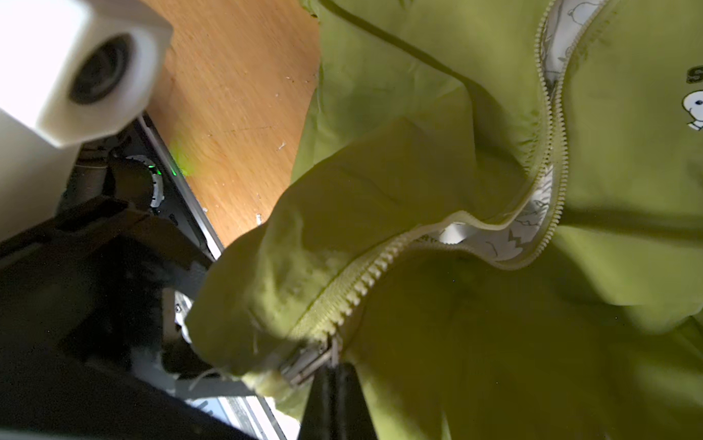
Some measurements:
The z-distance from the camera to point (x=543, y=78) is 26.8 centimetres.
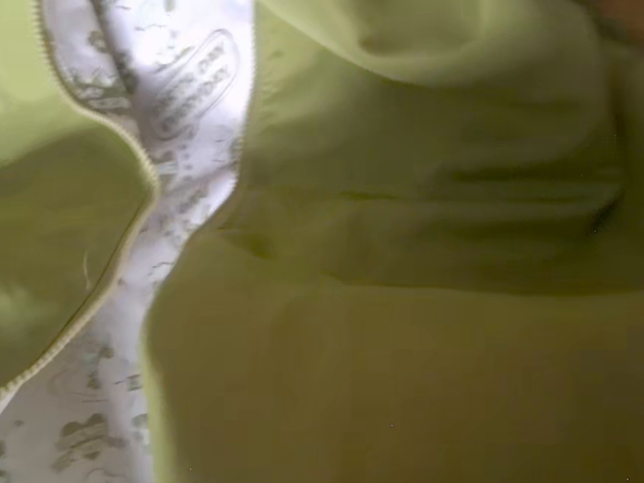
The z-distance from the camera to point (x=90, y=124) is 29.9 centimetres.
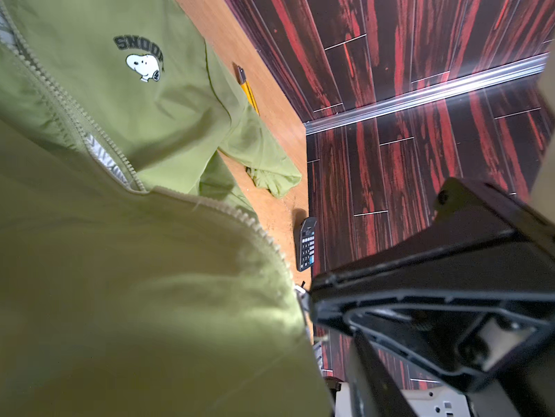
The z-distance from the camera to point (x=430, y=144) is 71.1 centimetres.
